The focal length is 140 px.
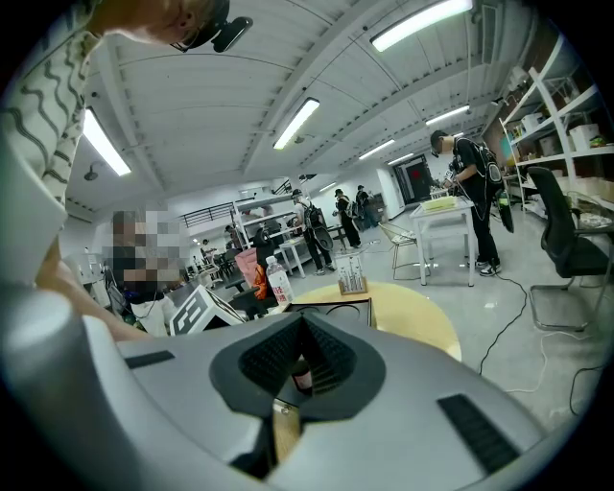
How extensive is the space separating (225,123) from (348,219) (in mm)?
3111

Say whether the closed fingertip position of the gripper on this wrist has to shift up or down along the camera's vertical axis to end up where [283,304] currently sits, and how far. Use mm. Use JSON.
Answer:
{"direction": "down", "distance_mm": 159}

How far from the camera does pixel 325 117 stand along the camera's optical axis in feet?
7.456

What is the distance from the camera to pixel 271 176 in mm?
3764

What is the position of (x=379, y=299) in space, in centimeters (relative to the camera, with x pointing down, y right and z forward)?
(17.7, 22.9, 41.2)

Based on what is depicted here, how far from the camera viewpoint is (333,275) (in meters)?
2.433

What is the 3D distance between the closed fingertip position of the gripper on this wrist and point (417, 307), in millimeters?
385

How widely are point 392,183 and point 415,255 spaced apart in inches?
141.48

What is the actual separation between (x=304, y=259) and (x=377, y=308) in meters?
2.965

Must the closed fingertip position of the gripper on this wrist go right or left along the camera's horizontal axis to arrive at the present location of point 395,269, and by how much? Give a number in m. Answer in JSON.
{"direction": "right", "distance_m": 1.269}

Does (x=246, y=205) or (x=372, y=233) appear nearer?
(x=246, y=205)

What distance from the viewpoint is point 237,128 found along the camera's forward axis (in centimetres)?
184.7

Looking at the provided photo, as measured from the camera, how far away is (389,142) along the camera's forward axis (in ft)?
10.417

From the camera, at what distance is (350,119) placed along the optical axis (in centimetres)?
248.1

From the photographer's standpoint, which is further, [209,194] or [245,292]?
[209,194]

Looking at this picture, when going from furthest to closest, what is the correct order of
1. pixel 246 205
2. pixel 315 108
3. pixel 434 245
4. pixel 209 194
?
1. pixel 209 194
2. pixel 246 205
3. pixel 434 245
4. pixel 315 108

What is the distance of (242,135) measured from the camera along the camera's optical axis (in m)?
2.097

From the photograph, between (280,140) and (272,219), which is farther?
(272,219)

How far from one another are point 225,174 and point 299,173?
2.098 metres

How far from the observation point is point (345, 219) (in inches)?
135.23

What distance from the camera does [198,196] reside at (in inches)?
159.35

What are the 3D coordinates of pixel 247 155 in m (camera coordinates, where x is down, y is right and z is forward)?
(-1.895, -1.283, 2.727)

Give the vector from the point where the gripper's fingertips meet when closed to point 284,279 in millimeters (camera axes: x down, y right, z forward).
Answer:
(69, -67, 371)

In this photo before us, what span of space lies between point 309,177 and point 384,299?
490.1 centimetres

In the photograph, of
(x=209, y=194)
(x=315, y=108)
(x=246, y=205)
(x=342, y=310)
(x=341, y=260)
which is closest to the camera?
(x=342, y=310)

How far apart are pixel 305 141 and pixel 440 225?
3157 millimetres

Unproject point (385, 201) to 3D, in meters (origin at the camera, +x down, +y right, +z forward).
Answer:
(-1.363, 2.573, 4.312)
